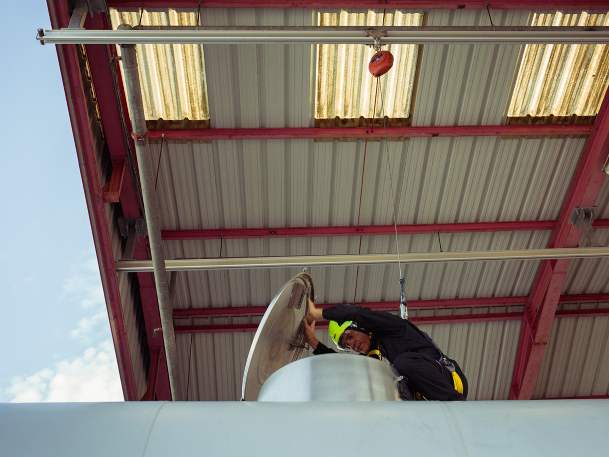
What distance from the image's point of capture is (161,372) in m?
10.4

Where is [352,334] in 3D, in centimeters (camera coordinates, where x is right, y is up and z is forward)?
(43, -93, 435)

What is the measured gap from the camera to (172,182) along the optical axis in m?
9.21

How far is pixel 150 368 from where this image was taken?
1033cm

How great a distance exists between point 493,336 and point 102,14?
10160 millimetres

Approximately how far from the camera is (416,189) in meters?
9.50

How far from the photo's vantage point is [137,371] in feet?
32.7

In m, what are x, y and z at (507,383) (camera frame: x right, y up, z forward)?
(4.99, -3.81, 12.00)

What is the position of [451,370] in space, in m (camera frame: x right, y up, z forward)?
(1.20, -1.16, 4.02)

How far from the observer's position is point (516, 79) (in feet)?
27.2

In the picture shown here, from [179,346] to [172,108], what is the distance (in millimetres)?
5392

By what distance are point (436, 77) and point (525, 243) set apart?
13.9ft

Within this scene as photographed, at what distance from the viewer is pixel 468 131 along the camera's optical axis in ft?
28.5

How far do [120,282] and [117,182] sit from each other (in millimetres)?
1849

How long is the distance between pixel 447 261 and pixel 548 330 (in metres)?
3.98

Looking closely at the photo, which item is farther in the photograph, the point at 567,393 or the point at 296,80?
the point at 567,393

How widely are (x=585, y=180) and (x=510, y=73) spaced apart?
2503 mm

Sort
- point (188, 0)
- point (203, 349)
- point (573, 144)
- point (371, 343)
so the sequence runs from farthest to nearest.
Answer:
point (203, 349) → point (573, 144) → point (188, 0) → point (371, 343)

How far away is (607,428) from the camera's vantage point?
2.58 meters

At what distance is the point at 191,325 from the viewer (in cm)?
1107

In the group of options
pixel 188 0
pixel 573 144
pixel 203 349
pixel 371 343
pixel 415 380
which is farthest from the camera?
pixel 203 349

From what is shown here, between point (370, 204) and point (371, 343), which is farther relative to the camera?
point (370, 204)

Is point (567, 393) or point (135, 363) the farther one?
point (567, 393)
